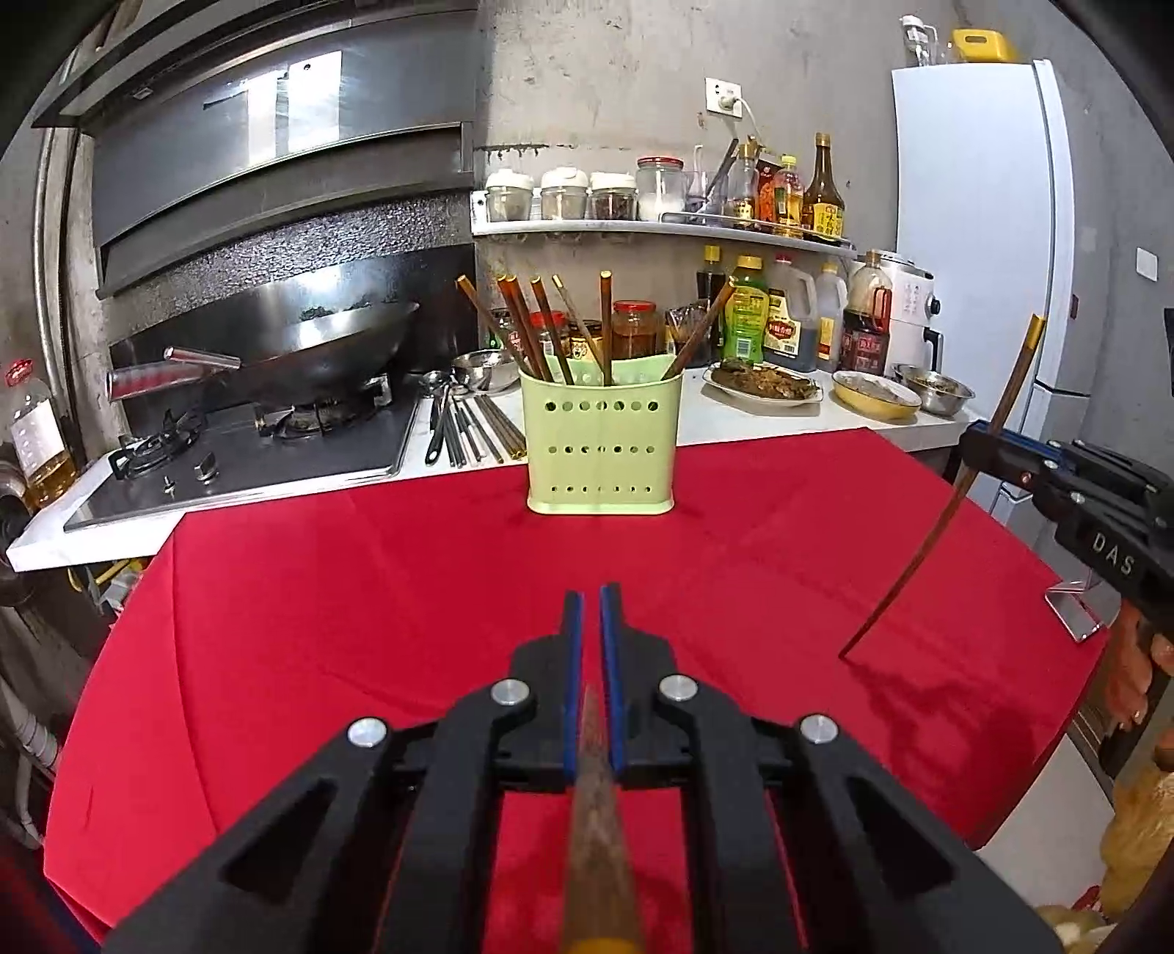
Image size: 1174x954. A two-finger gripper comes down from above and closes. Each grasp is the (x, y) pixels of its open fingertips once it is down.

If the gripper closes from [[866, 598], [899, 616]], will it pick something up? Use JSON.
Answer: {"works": true}

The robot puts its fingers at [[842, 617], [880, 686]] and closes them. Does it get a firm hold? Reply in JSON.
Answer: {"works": false, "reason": "misses"}

